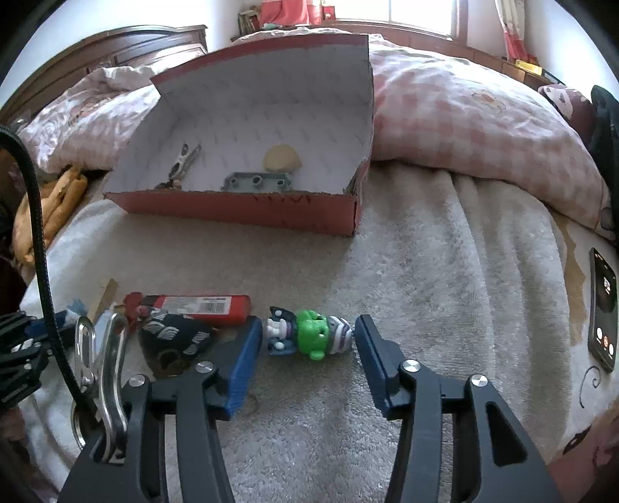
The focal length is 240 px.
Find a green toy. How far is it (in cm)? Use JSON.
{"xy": [308, 332], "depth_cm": 10.6}
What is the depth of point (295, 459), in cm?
8.6
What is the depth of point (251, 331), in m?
0.101
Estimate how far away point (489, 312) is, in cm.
10.5
